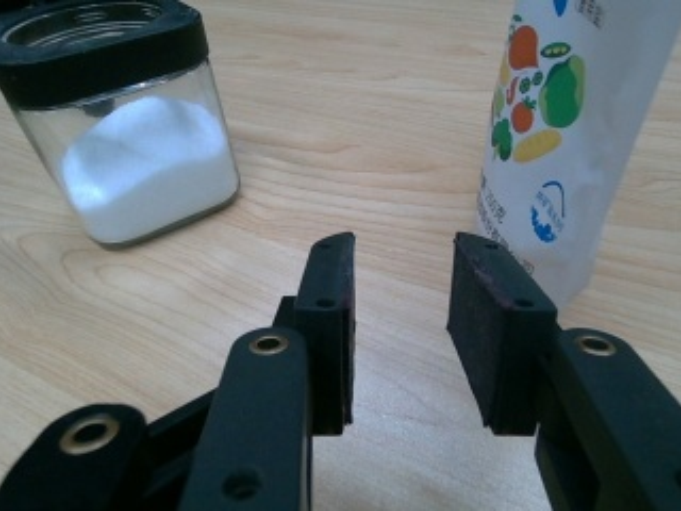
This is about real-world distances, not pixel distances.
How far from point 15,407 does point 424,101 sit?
0.26 m

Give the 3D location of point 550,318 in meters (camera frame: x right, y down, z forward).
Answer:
(0.033, 0.010, 0.071)

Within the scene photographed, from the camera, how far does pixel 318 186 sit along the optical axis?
22.9 cm

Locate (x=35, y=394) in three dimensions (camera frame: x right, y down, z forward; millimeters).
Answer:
(-98, 45, 154)

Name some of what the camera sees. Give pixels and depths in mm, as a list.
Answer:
- jar [128, 137]: 179 mm
- pouch [573, 128]: 125 mm

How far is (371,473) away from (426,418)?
23mm

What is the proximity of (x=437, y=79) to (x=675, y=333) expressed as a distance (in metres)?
0.22

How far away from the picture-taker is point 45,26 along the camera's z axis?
0.19 metres

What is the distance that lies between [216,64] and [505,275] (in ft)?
1.11

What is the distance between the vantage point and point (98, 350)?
0.542ft

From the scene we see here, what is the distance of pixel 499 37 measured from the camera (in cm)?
36.3

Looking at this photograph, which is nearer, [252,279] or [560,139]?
[560,139]

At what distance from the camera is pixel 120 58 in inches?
6.29

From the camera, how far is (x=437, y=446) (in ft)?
0.42

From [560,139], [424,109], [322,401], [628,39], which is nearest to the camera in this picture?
[322,401]

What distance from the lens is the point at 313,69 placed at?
341mm

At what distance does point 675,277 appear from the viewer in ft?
0.55

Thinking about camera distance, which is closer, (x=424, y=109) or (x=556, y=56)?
(x=556, y=56)
